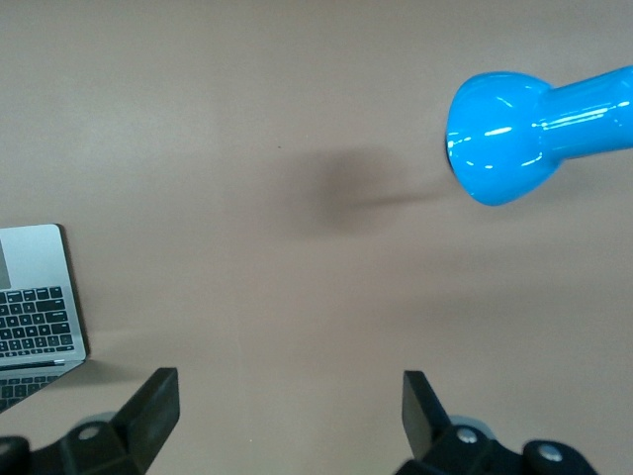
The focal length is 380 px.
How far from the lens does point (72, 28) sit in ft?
1.688

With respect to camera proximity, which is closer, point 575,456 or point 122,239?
point 575,456

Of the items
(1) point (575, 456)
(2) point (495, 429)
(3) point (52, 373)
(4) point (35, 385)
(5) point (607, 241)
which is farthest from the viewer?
(2) point (495, 429)

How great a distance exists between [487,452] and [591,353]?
2.195ft

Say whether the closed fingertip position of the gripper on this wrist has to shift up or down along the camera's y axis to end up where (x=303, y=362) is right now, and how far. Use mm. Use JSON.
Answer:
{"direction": "down", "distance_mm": 135}

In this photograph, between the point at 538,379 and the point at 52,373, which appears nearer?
the point at 52,373

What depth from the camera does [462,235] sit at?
0.579m

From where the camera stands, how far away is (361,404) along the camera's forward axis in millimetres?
616

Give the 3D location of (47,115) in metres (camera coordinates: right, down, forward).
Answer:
(-0.379, -0.173, 0.530)

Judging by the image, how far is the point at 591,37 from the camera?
540 millimetres

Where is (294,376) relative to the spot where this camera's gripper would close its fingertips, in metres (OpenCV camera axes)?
(-0.028, 0.158, 0.440)

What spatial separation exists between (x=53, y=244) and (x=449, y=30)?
643mm

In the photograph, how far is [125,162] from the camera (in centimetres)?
54.4

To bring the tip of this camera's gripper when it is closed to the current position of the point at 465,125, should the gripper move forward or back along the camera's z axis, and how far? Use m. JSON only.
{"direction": "forward", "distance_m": 0.158}

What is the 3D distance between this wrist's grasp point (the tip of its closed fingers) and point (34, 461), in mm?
90

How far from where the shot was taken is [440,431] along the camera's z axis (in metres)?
0.112

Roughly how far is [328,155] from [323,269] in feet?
0.552

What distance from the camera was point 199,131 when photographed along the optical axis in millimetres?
541

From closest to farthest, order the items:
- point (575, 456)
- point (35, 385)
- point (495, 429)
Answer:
point (575, 456) → point (35, 385) → point (495, 429)

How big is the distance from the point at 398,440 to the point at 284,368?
0.228 metres

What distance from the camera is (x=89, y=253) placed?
562mm

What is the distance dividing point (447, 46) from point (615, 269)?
43.3 centimetres

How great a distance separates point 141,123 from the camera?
21.11 inches

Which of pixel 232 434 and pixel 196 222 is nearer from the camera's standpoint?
pixel 196 222

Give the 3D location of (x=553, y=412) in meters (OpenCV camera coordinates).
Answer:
(0.390, 0.288, 0.631)

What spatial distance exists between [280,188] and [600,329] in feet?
1.831

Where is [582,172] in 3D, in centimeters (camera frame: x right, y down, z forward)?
(39.6, -10.0, 57.0)
